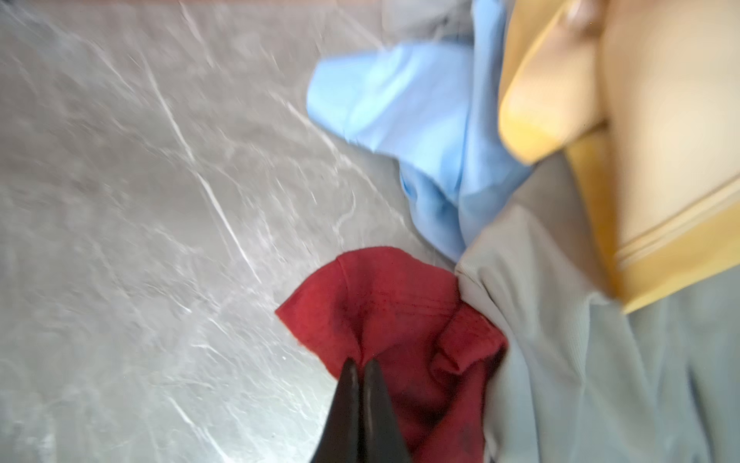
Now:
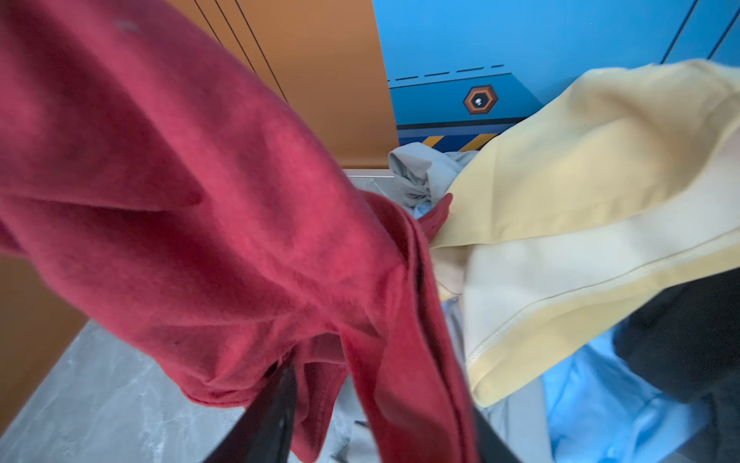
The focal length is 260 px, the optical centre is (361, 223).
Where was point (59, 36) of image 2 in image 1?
moved
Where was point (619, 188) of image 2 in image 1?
out of view
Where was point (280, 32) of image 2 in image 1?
out of view
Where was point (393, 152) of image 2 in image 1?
out of view
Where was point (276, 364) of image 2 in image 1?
moved
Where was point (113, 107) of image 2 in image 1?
moved
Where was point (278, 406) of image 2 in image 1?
on the gripper
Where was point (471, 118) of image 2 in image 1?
out of view
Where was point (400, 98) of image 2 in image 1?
out of view
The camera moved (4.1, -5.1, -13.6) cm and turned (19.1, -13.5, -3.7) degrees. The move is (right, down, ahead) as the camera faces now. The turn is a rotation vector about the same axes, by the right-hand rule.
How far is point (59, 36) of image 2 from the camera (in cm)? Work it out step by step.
In image 1: it moved, so can't triangulate
Depth by eye ≈ 5.2 cm
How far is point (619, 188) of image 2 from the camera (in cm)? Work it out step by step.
In image 1: out of view, so can't triangulate
Depth by eye ≈ 18.1 cm
